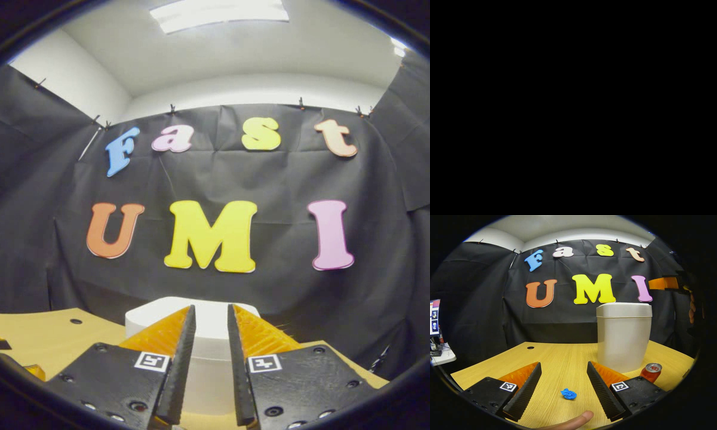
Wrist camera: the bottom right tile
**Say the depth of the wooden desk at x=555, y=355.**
48.8 centimetres

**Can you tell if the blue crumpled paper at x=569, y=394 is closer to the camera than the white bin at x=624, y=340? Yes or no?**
yes

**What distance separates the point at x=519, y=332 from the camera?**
73.9 centimetres

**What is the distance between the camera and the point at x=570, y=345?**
66.2 centimetres

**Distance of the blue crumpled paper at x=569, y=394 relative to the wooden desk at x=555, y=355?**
32.8 centimetres

